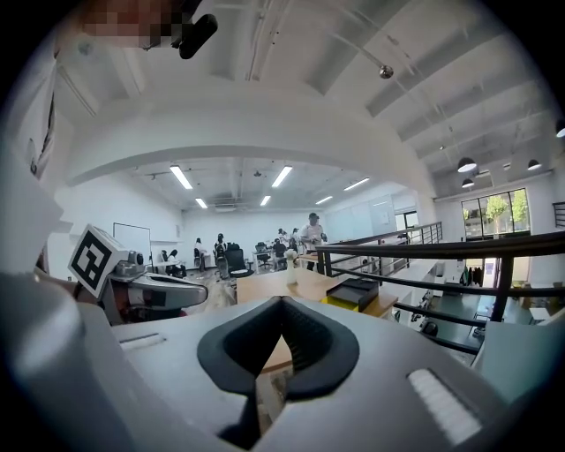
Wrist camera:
What's the camera-distance offset of point (255, 207) beyond point (376, 146) in metres? Answer: 3.88m
i need the depth for point (222, 214)
[metres] Answer: 5.74m
Please compute the straight-line distance between point (260, 272) and point (255, 207). [metres] Answer: 2.97m
Estimate the distance between the camera and point (238, 275). [metres] Answer: 2.90m
I want to know how far point (364, 298) is from the camera. [metres] Answer: 0.54m
How much distance lies between point (364, 298) and point (222, 214), point to point in metres? Answer: 6.14m
From where this photo was taken, how far away is point (260, 272) in metres? Answer: 4.66m
How far away does point (169, 189) sit from the point where this was shot in metres? Answer: 3.80m
